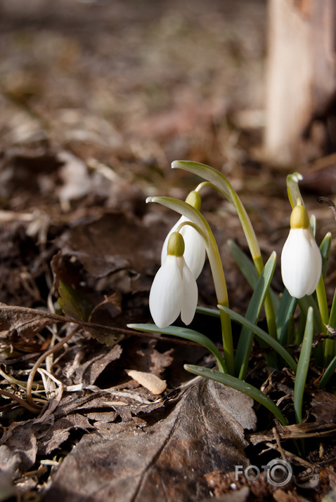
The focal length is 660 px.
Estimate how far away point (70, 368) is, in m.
0.241
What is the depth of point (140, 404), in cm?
22.2
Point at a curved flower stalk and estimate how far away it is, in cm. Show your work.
Position in the image: (214, 267)
Edge pixels: (181, 201), (233, 371)
Apparent span = sqrt((233 - 181)^2 + (371 - 201)^2) = 178 px
Real span ≈ 5.7 cm
Distance from the camera = focal length * real span / apparent span = 660 * 5.7 / 178 = 21.1 cm
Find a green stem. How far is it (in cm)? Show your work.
Position in the image: (243, 219)
Edge pixels: (204, 164), (275, 338)
Apparent span = sqrt((275 - 204)^2 + (338 - 164)^2) = 188 px
Real span ≈ 6.2 cm
Distance from the camera = focal length * real span / apparent span = 660 * 6.2 / 188 = 21.8 cm
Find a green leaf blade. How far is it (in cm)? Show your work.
Position in the image: (304, 366)
Edge pixels: (296, 420), (311, 307)
Apparent span = sqrt((311 - 296)^2 + (420 - 307)^2) = 114 px
Real span ≈ 3.5 cm
Distance from the camera = focal length * real span / apparent span = 660 * 3.5 / 114 = 20.3 cm
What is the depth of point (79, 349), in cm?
24.8
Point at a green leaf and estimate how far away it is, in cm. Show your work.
Position in the image: (253, 318)
Edge pixels: (236, 374), (274, 252)
Apparent span = sqrt((274 - 236)^2 + (374 - 252)^2) = 128 px
Real span ≈ 4.3 cm
Distance from the camera = focal length * real span / apparent span = 660 * 4.3 / 128 = 22.2 cm
